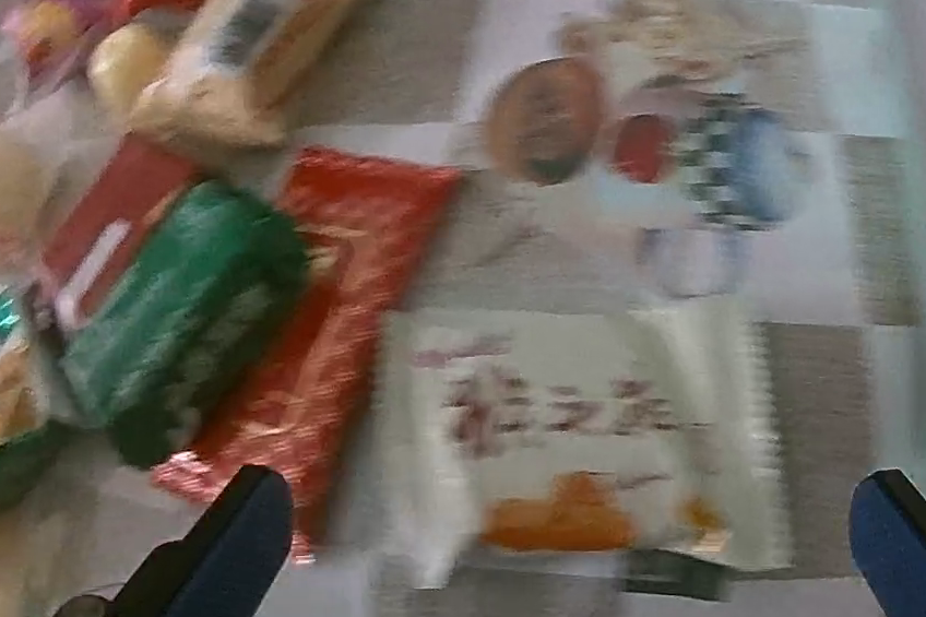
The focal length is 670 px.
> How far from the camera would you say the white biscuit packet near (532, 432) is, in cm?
About 15.1 cm.
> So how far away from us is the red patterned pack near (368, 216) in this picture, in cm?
Looks like 18.7 cm.
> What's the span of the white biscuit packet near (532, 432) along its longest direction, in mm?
Roughly 97 mm.
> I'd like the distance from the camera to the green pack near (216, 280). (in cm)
Depth: 15.0 cm.
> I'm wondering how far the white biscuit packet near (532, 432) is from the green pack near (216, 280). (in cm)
That's roughly 8.5 cm.
